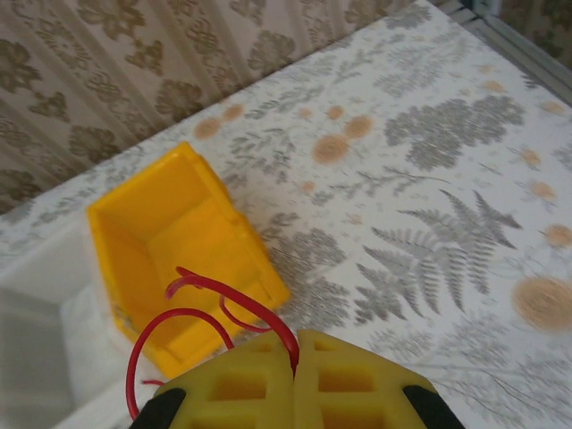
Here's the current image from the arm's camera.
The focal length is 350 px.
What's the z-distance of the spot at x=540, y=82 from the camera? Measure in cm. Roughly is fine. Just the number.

35

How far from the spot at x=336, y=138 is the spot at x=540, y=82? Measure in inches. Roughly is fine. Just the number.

8

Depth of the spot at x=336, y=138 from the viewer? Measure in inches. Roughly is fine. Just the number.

15

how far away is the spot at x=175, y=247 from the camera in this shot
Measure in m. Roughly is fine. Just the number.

0.38

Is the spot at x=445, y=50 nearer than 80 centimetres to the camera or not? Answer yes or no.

Yes

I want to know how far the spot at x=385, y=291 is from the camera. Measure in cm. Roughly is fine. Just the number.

29

